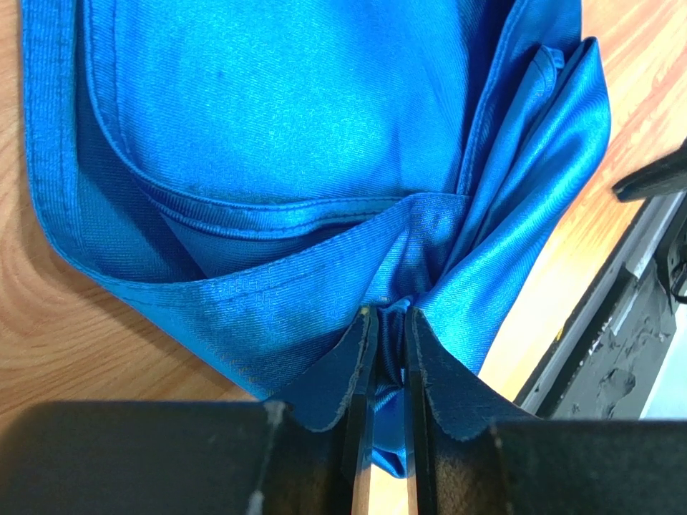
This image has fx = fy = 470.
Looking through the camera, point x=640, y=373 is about 342 mm away.
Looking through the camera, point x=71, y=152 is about 101 mm away.
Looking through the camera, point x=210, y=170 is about 120 mm away.
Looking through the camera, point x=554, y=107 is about 191 mm away.
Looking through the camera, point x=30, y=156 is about 97 mm away.
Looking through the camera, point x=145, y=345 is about 116 mm away.
